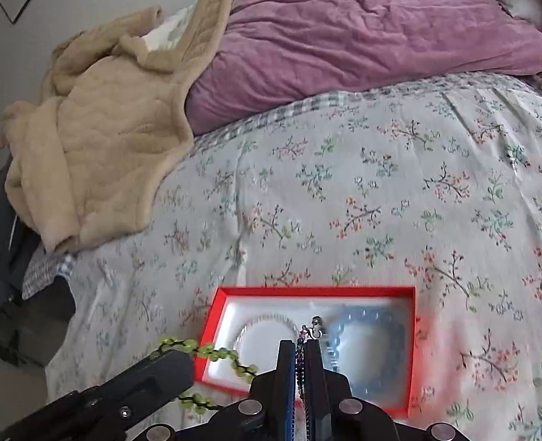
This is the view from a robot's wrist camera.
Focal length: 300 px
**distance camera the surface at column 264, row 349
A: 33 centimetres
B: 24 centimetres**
B

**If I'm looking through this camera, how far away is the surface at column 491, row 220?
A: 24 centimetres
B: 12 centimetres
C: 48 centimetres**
A

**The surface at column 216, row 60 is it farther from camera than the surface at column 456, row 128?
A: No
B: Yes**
B

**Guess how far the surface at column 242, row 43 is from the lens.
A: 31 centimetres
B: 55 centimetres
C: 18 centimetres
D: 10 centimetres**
B

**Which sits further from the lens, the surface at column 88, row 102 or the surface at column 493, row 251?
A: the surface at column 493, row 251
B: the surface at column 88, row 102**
B

